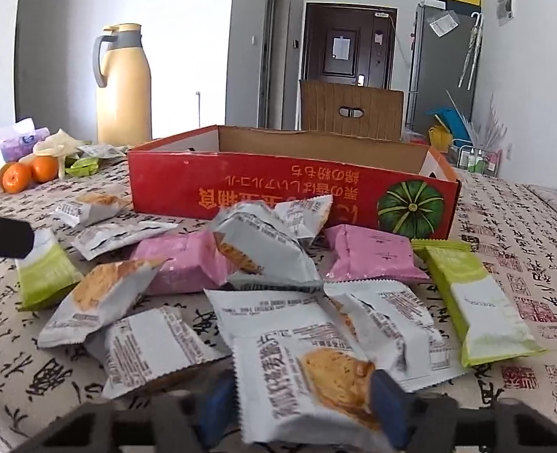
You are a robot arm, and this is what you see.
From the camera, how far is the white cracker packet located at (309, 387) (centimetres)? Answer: Looks like 11.9 centimetres.
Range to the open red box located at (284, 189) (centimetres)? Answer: Roughly 33.4 centimetres.
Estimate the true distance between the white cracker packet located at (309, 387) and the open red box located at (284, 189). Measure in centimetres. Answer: 23.3 centimetres
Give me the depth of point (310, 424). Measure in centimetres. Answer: 10.7 centimetres from the camera.
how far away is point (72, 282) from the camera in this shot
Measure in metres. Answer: About 0.217 metres.
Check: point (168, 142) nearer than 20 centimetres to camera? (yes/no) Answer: No
